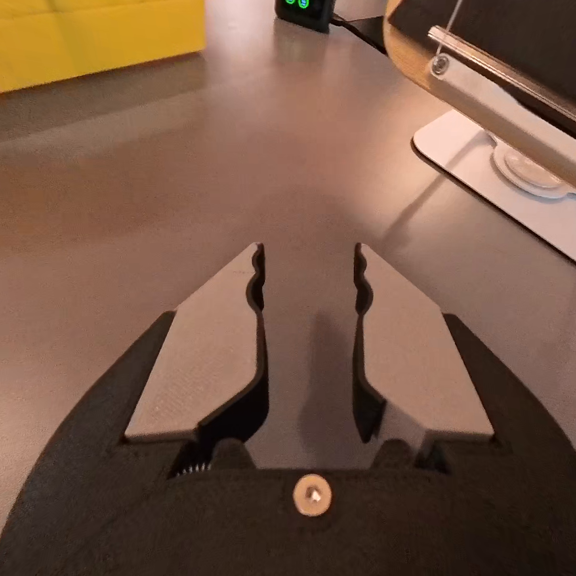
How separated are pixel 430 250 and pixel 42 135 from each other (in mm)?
315

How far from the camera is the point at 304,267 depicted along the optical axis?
0.738 ft

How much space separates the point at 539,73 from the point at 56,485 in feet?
1.00

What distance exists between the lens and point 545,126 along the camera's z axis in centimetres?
18.7

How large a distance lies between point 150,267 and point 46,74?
210mm

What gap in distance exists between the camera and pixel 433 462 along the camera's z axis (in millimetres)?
62

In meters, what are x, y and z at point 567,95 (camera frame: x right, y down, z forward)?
(0.184, -0.126, 0.190)

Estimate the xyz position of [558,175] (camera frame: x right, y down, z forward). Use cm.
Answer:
(18.7, -7.8, 20.2)

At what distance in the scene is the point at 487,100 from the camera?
200mm

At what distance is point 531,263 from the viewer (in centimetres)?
25.5

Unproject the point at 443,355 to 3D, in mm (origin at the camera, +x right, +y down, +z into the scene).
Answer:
(39, 17, 77)

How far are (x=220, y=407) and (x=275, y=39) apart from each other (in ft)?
1.54

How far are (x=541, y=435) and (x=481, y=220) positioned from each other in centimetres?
26.4

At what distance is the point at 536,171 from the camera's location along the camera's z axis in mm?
306

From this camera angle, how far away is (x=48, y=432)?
0.16 meters

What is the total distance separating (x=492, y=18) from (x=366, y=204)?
150 millimetres

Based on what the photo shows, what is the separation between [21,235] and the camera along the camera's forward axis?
21.0 centimetres

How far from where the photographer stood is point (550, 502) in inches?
2.01
